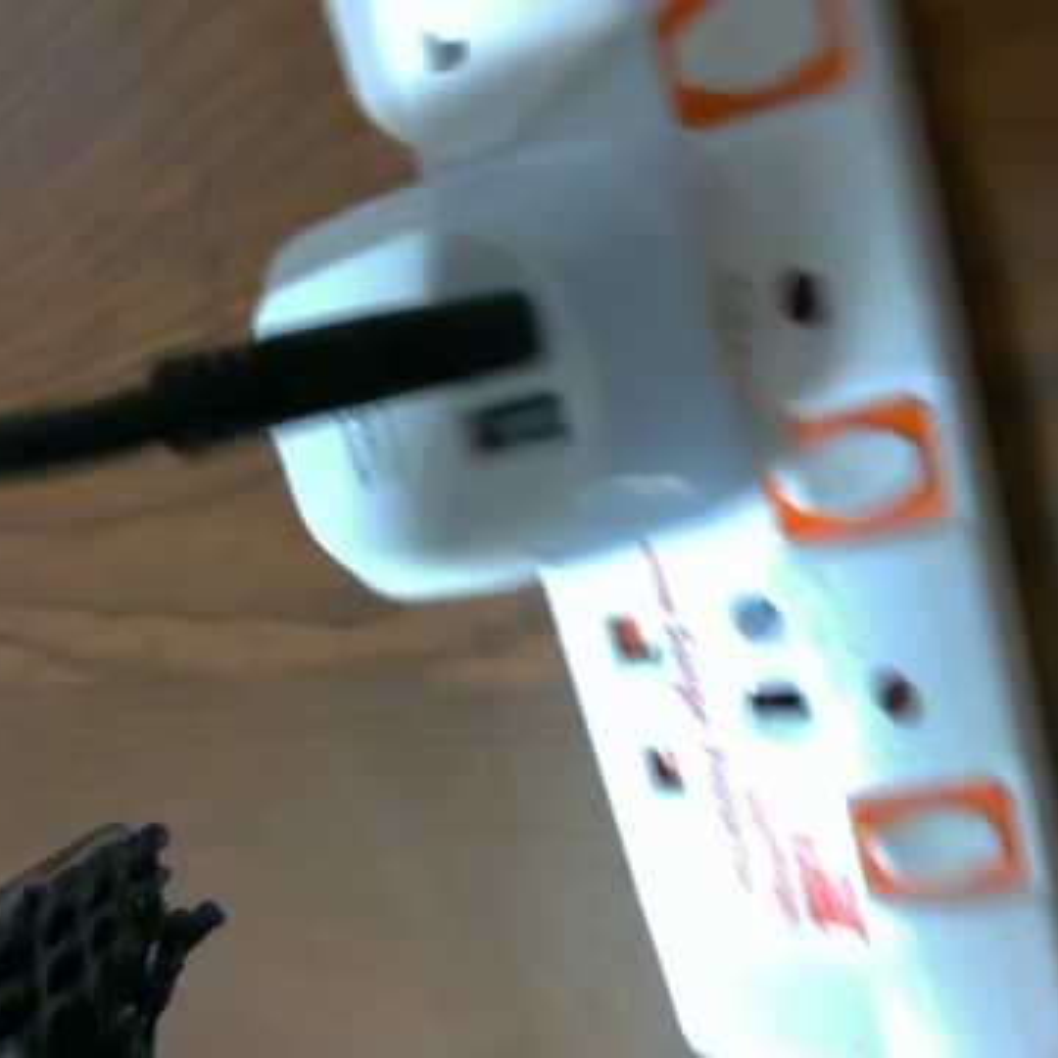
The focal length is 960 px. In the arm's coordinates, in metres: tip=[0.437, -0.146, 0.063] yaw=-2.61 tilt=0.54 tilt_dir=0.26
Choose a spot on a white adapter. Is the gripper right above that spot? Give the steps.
White adapter: at (483, 480)
Spot straight below the gripper: (788, 670)
Offset right in the image ~ -0.027 m
Offset up in the image ~ 0.033 m
Image right, in the arm's axes = (cos(yaw), sin(yaw)) = (cos(-2.61), sin(-2.61)) = (-0.862, -0.507)
Image up, in the arm's axes = (-sin(yaw), cos(yaw)) = (0.507, -0.862)
Move = offset right * image right + offset up * image up = -0.027 * (-0.862, -0.507) + 0.033 * (0.507, -0.862) = (0.040, -0.015) m
Goal = tip + move = (0.437, -0.146) + (0.040, -0.015) = (0.477, -0.161) m
Distance to move = sqrt(0.040**2 + (-0.015)**2) = 0.043 m
Lined up (within 0.02 m)? 0.043 >= 0.02, so no
